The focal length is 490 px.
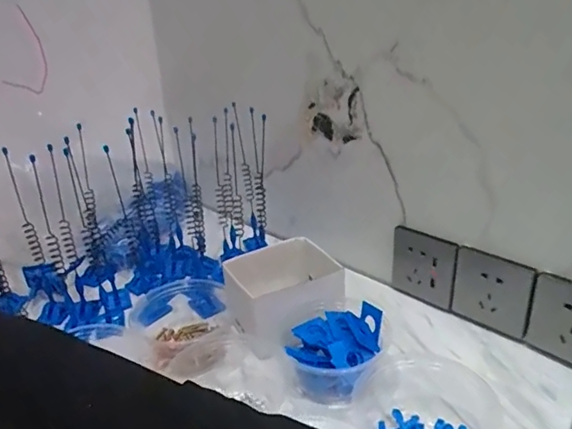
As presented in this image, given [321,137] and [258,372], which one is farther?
[321,137]

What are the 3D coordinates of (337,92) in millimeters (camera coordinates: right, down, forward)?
(64, -151, 606)

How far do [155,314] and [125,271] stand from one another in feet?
0.451

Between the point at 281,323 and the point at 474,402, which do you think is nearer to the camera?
the point at 474,402

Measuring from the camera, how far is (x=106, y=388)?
0.853ft

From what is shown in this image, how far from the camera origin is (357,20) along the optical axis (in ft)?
1.776

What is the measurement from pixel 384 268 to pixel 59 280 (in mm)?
447

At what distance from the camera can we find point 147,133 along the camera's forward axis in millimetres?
661

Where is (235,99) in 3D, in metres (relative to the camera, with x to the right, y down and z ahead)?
(-0.068, -0.154, 0.656)

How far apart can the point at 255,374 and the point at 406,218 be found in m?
0.256

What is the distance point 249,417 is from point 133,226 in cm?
47.9

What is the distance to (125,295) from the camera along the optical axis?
2.205 ft

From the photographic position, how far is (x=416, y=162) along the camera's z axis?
569 millimetres

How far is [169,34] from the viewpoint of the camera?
847 millimetres

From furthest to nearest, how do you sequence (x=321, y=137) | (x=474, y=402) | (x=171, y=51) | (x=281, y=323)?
(x=171, y=51)
(x=321, y=137)
(x=281, y=323)
(x=474, y=402)

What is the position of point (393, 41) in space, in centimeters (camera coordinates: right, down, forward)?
(11.5, -18.5, 52.5)

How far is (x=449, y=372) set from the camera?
48.2 cm

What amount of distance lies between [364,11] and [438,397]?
39.9 centimetres

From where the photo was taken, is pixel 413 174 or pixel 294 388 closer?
pixel 294 388

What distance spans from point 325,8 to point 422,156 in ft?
0.667

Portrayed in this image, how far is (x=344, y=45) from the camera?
0.570m

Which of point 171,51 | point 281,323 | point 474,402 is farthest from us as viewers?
point 171,51

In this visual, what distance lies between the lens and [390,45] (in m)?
0.528
